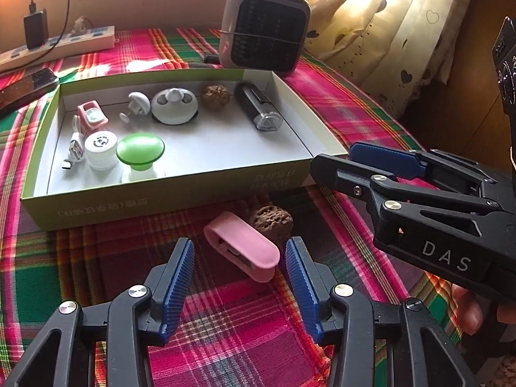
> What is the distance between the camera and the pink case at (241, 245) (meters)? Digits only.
0.133
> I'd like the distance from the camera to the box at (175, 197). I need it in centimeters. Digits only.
15.0
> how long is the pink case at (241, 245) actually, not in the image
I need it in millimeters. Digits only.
46
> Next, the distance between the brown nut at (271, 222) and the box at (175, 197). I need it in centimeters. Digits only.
6.1
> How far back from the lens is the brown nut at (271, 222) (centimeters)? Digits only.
14.3
